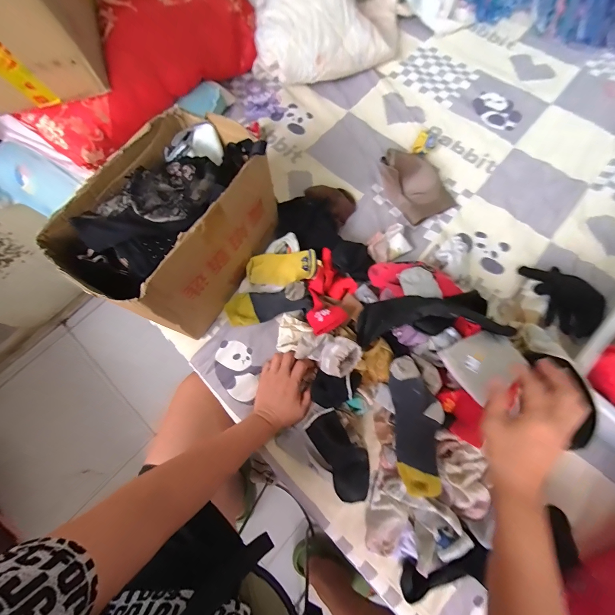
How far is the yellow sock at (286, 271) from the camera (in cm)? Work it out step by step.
Edges: (246, 272), (317, 266)
Actual size ≈ 13.8 cm
Size in pixels = √((317 - 246)² + (272 - 266)²) = 71 px
Focal length ≈ 300 px
Depth = focal length · actual size / size in pixels = 300 · 13.8 / 71 = 58.3 cm
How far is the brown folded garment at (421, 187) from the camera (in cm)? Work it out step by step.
Edges: (390, 148), (429, 218)
Actual size ≈ 18.1 cm
Size in pixels = √((429 - 390)² + (218 - 148)²) = 80 px
Depth = focal length · actual size / size in pixels = 300 · 18.1 / 80 = 67.9 cm
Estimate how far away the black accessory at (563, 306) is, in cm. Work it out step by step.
Edges: (517, 272), (605, 310)
Actual size ≈ 18.3 cm
Size in pixels = √((605 - 517)² + (310 - 272)²) = 96 px
Depth = focal length · actual size / size in pixels = 300 · 18.3 / 96 = 57.2 cm
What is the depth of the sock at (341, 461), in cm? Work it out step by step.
Edges: (321, 413), (364, 500)
Actual size ≈ 15.9 cm
Size in pixels = √((364 - 321)² + (500 - 413)²) = 97 px
Depth = focal length · actual size / size in pixels = 300 · 15.9 / 97 = 49.2 cm
